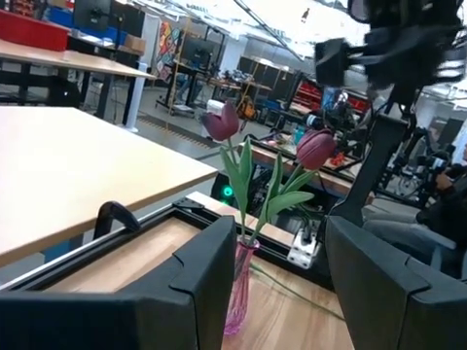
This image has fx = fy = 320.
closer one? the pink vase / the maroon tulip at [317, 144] Should be the maroon tulip.
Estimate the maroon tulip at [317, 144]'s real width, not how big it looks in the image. I'd estimate 4.6 cm.
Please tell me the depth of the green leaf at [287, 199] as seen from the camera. Somewhere near 38.3 cm.
